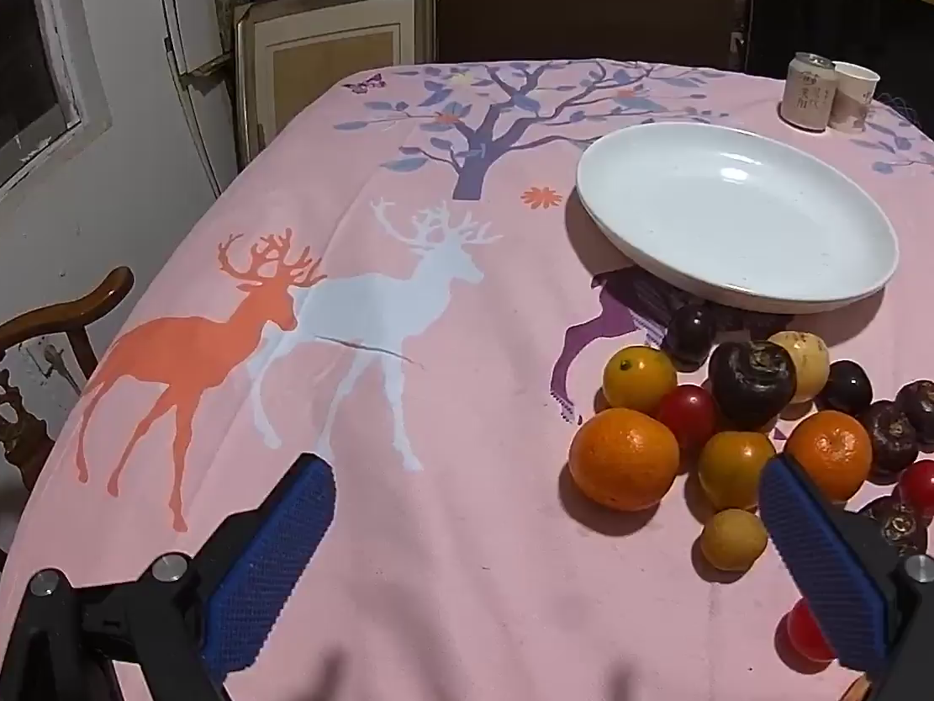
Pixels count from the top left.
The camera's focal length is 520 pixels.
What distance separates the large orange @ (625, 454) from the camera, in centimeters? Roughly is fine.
The camera is 20 centimeters from the large orange @ (625, 454).
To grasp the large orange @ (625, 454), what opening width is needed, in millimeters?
I'd estimate 46 millimeters.
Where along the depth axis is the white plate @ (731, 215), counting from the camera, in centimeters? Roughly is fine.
Somewhere near 39 centimeters.
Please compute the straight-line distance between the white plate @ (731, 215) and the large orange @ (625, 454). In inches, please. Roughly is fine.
Roughly 10 inches in a straight line.
